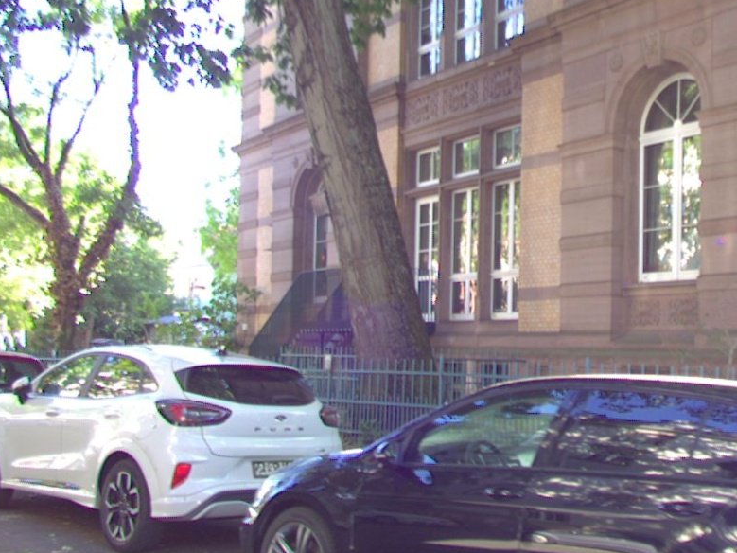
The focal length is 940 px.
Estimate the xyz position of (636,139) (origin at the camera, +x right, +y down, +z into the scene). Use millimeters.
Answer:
(4119, -2053, 14145)

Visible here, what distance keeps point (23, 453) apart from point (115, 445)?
5.04ft

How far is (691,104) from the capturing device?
44.2ft

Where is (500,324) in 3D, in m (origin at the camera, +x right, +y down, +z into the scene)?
(2.39, 0.82, 16.80)

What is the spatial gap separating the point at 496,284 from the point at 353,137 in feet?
20.0

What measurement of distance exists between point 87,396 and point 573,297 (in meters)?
8.65

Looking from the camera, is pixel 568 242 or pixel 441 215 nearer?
pixel 568 242

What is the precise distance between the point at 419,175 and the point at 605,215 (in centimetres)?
631

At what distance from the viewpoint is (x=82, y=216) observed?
2641 cm

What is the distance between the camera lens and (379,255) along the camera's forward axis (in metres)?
12.0

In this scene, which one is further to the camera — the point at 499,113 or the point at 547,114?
the point at 499,113

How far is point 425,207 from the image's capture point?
65.5ft

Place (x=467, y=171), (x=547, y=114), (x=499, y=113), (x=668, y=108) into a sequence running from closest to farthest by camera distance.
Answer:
(x=668, y=108)
(x=547, y=114)
(x=499, y=113)
(x=467, y=171)

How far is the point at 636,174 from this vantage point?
14080 millimetres

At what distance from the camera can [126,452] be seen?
290 inches

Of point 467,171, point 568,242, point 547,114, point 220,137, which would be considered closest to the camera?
point 568,242

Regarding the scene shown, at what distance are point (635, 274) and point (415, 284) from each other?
12.9 ft

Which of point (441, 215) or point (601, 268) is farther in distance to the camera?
point (441, 215)

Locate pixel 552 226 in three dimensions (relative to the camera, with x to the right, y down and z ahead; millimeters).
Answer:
(3086, -811, 15492)

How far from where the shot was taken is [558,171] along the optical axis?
50.8 feet

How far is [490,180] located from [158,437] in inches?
453

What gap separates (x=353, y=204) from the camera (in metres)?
12.2

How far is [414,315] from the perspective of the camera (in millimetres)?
11953
